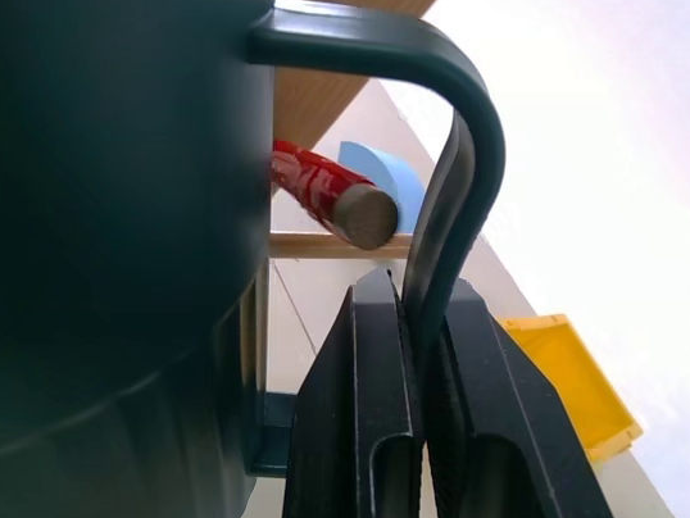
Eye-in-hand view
**Question:** From the camera, how far is the red-tipped peg at [332, 201], in inches? No need to be exact.
**Answer:** 3

**Question:** i need the depth for the spot at [41, 104]
Answer in inches. No need to be exact.
**Answer:** 2

**Question:** Now find how far the spot at [475, 340] is from the red-tipped peg at [332, 201]. Answer in inches. No need to be exact.
**Answer:** 1

**Question:** From the camera, how far is the spot at [475, 340], in inches? No need to be exact.
**Answer:** 3

